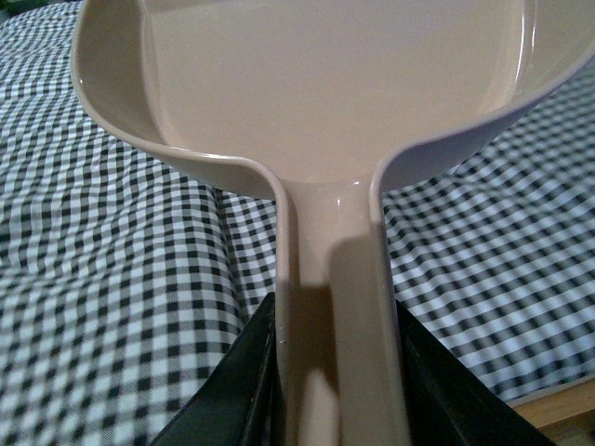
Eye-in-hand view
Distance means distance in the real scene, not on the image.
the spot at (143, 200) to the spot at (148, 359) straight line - 213 mm.
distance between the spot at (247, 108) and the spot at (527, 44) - 128 mm.
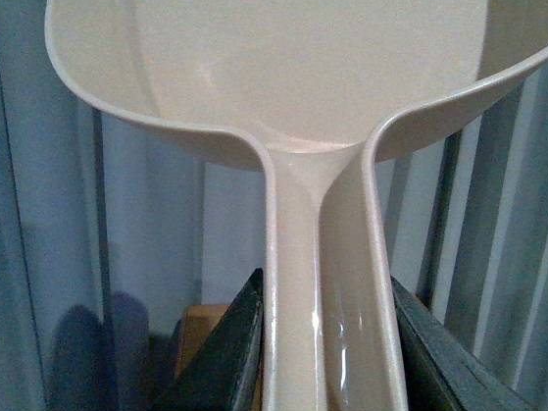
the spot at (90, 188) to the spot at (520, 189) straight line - 809 mm.
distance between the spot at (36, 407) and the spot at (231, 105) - 895 mm.
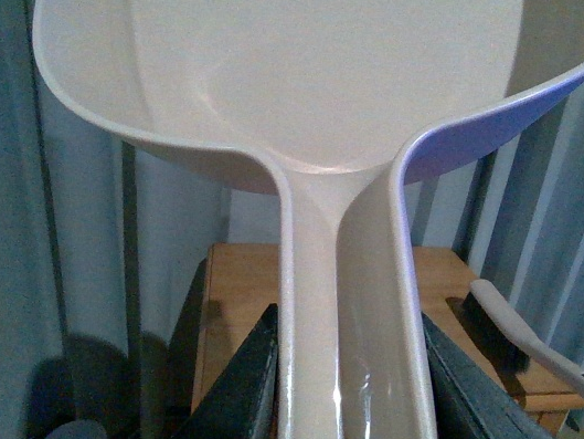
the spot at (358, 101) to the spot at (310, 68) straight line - 27 mm.
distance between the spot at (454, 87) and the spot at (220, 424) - 151 mm.
